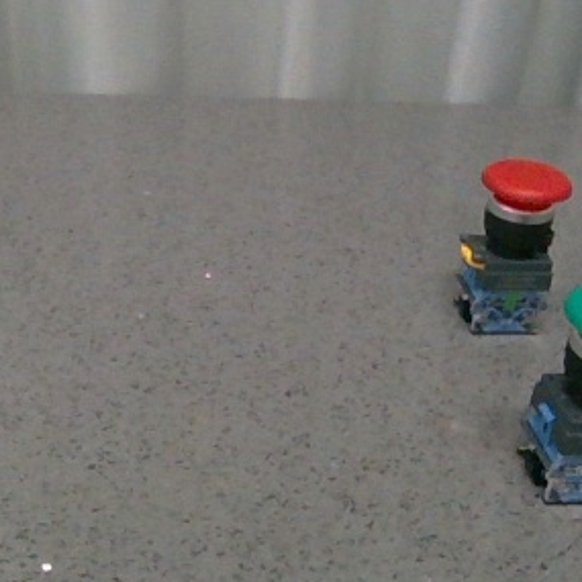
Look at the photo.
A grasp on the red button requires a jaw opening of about 37 millimetres.
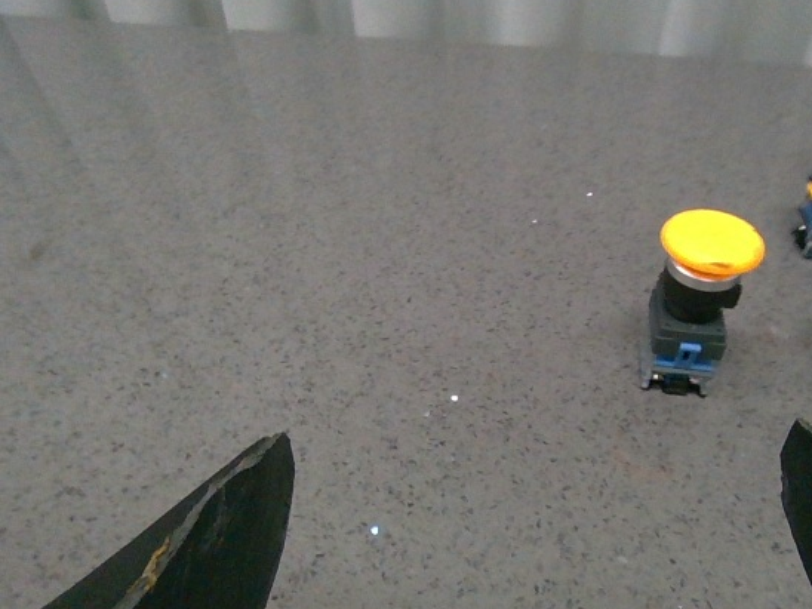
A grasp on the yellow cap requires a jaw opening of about 37 millimetres.
